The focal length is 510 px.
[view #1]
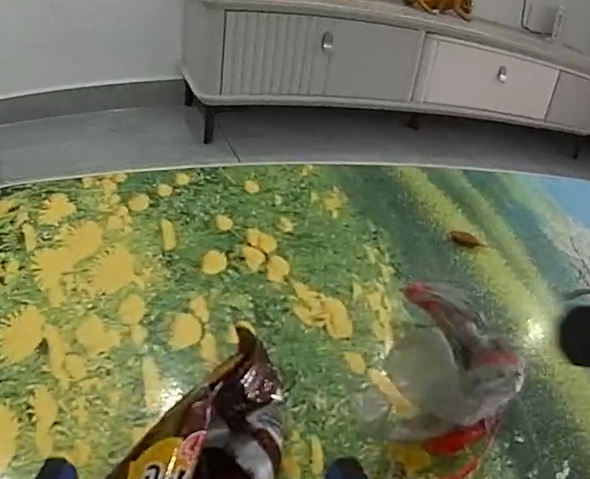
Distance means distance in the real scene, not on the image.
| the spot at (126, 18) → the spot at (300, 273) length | 1366 mm |
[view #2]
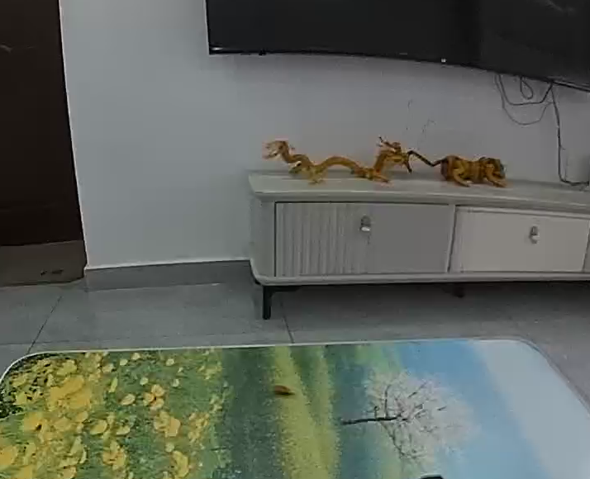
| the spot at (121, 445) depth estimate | 361 mm |
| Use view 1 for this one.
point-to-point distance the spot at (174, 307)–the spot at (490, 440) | 138 mm |
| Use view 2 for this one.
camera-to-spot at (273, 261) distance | 1526 mm |
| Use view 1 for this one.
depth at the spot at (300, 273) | 231 mm |
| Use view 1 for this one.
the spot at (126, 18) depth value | 1325 mm |
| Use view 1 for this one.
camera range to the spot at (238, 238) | 246 mm |
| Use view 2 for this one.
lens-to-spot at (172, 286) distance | 1814 mm |
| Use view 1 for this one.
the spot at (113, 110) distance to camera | 1479 mm |
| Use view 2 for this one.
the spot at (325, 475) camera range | 342 mm |
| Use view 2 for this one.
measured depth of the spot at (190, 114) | 1636 mm |
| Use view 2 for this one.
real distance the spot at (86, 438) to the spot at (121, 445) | 33 mm |
